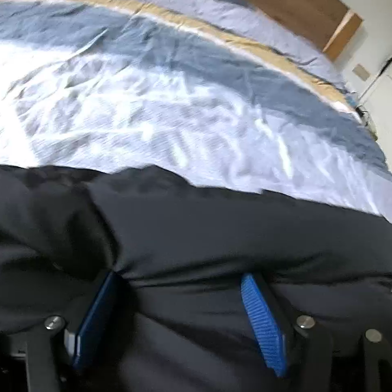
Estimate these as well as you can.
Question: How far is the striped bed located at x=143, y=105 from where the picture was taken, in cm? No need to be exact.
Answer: around 33 centimetres

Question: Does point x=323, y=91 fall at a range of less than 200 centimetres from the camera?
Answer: yep

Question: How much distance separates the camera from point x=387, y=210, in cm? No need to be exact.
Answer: around 53 centimetres

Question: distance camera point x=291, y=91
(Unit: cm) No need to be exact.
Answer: around 66 centimetres

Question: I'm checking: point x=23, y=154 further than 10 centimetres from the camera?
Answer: yep

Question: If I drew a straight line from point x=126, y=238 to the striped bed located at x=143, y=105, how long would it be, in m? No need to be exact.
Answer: around 0.25 metres

